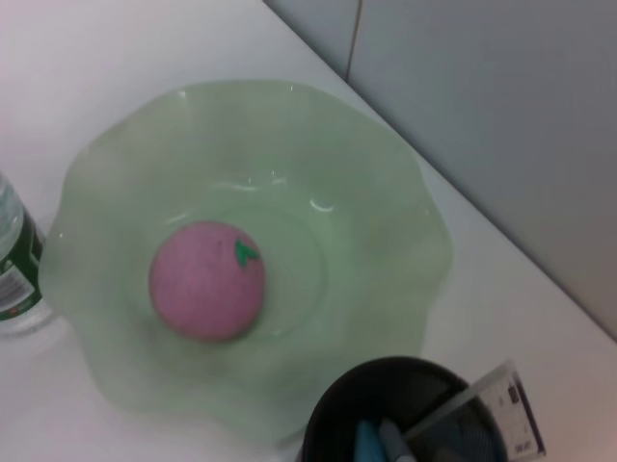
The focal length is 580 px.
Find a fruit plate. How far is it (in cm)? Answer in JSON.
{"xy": [406, 222], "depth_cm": 35.4}
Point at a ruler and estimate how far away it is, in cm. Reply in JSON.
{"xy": [482, 398], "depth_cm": 22.7}
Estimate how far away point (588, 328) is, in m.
0.373
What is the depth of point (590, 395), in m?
0.352
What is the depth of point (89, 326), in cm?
29.2
